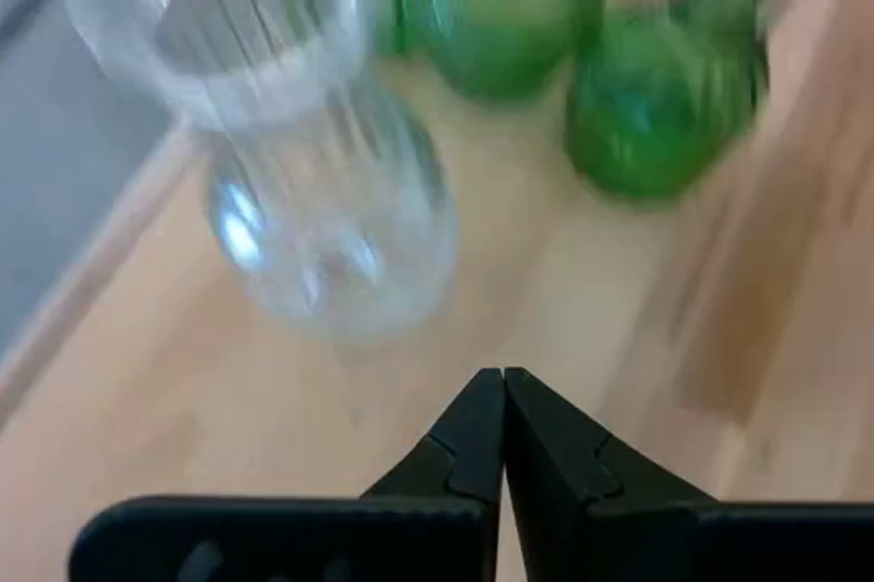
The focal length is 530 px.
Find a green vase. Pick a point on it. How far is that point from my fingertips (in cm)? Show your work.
Where the fingertips would meet: pixel (508, 394), depth ≈ 11.0 cm
Green vase: pixel (672, 74), depth ≈ 17.2 cm
Ahead = object depth - fingertip depth = 17.2 - 11.0 = 6.2 cm
Right of the fingertips ≈ 6.0 cm
Down from the fingertips ≈ -9.3 cm
Distance = √(ahead² + right² + down²) = √(6.2² + 6.0² + (-9.3)²) = 12.7 cm
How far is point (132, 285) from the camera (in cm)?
20.3
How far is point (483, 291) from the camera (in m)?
0.202
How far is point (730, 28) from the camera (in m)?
0.160
